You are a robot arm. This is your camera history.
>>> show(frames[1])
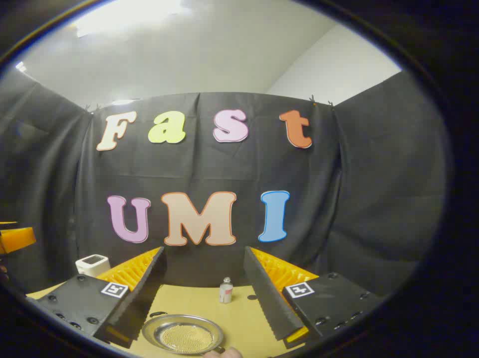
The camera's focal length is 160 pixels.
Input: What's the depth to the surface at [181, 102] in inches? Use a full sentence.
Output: The surface at [181, 102] lies at roughly 33 inches from the camera.
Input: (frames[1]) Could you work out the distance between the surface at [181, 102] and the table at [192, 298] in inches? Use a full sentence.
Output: Between the surface at [181, 102] and the table at [192, 298], the distance is 51 inches.
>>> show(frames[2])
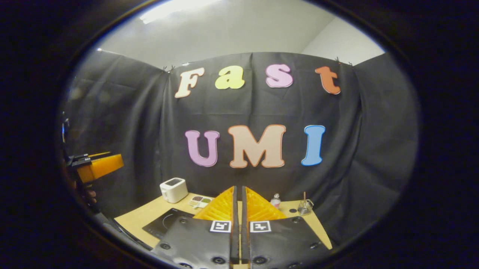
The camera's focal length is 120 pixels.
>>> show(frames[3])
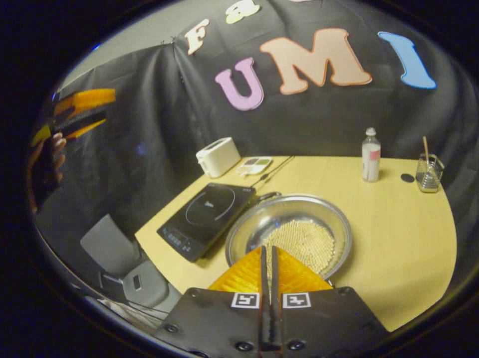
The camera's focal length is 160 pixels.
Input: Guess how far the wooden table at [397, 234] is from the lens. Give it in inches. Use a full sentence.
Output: Measured from the camera, the wooden table at [397, 234] is 9 inches away.
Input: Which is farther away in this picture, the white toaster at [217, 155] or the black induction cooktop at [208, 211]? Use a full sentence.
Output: Looking at the white toaster at [217, 155] and the black induction cooktop at [208, 211], the one further back is the white toaster.
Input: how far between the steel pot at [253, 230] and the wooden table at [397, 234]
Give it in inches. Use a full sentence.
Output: The distance from the steel pot at [253, 230] to the wooden table at [397, 234] is 15 inches.
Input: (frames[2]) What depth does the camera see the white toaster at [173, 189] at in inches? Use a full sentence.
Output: Measured from the camera, the white toaster at [173, 189] is 26 inches away.
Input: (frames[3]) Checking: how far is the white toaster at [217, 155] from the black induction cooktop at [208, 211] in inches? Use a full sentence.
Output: The distance separating the white toaster at [217, 155] and the black induction cooktop at [208, 211] is roughly 15 inches.
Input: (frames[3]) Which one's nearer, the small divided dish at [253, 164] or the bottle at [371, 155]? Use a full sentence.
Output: Between the small divided dish at [253, 164] and the bottle at [371, 155], the one closer to the camera is the bottle.
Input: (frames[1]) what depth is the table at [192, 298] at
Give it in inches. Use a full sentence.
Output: The z-distance from the camera to the table at [192, 298] is 23 inches.
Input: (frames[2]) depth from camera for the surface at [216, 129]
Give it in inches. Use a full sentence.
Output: The z-distance from the camera to the surface at [216, 129] is 32 inches.
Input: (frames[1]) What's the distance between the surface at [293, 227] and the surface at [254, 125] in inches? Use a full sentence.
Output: The 3D distance between the surface at [293, 227] and the surface at [254, 125] comes to 27 inches.
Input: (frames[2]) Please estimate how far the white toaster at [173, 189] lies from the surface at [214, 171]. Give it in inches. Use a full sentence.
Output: The estimated distance from the surface at [214, 171] to the white toaster at [173, 189] is 14 inches.
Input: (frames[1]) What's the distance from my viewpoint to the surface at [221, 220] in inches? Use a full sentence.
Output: The surface at [221, 220] appears at a camera distance of 30 inches.
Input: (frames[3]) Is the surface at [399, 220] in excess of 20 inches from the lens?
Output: No
